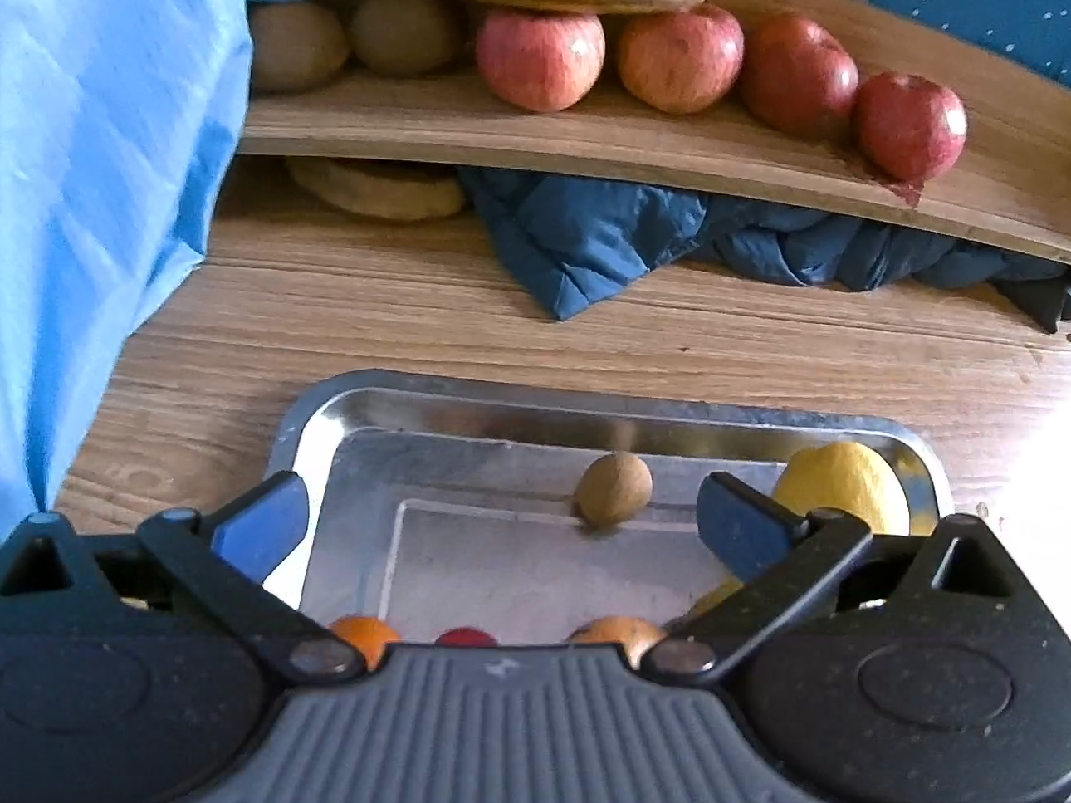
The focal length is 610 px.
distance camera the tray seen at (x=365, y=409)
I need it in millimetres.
250 mm
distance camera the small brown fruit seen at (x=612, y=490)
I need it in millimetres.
228 mm
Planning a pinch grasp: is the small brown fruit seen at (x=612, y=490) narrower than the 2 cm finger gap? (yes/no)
no
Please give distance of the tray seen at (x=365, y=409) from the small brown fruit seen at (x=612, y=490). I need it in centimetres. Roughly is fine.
11 cm
